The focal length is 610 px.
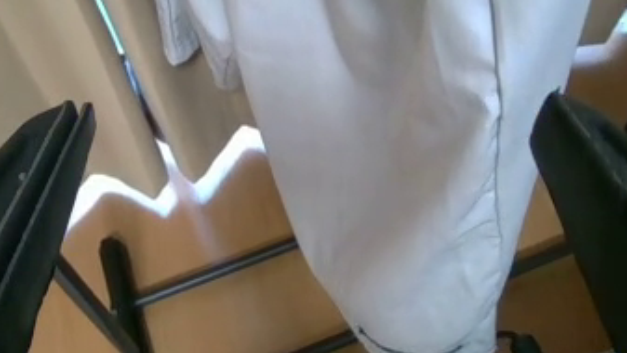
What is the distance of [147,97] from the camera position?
73.2cm

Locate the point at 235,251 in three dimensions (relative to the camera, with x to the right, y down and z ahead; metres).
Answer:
(-0.116, 0.109, 0.883)

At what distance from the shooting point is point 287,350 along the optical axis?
0.820 meters

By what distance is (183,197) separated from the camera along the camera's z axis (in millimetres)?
919

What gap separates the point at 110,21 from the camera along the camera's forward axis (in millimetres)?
621

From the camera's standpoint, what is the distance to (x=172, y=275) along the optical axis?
86.8 cm

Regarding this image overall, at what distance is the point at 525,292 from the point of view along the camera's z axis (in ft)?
2.839

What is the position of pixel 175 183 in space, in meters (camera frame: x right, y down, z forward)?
(-0.216, 0.009, 0.927)

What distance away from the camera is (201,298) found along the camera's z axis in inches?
33.56

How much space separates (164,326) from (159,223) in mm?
155

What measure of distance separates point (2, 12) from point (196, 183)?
1.350 feet

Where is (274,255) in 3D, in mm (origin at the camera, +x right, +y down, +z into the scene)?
(-58, 113, 875)

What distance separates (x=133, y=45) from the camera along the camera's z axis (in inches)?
25.53

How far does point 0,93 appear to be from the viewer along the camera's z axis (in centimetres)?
66.6
